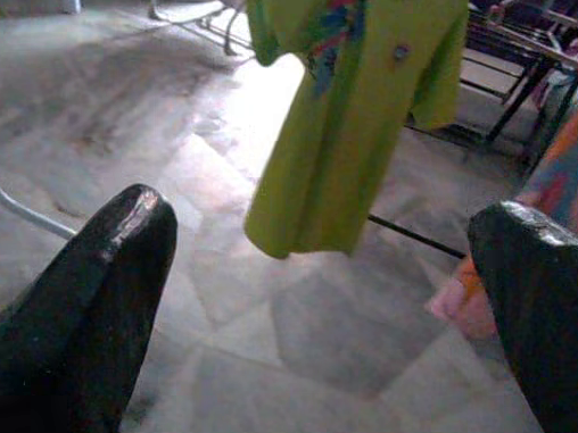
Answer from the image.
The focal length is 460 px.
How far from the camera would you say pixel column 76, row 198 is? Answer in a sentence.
I'd say 1.096 m.
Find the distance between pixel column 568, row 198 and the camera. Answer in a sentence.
Its depth is about 0.606 m.
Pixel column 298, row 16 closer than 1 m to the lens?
yes
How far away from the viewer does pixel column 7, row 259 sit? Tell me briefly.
Close to 0.914 m.
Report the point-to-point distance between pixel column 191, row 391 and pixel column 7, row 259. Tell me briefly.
About 0.455 m, straight-line.
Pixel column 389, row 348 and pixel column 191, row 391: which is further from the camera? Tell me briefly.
Probably pixel column 389, row 348.
